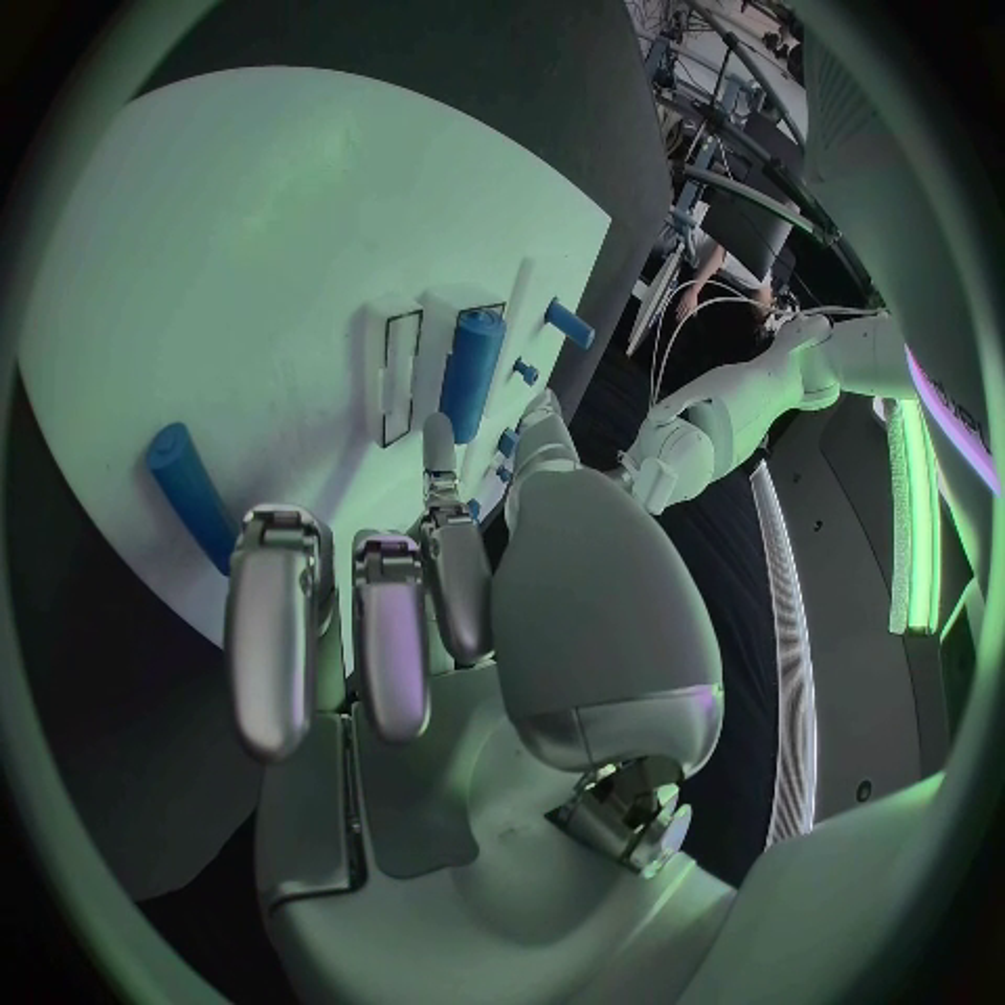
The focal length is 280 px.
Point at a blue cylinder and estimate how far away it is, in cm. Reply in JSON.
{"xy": [476, 350], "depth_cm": 12.5}
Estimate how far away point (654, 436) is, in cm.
31.4
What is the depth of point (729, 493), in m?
1.756
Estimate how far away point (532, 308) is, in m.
0.194
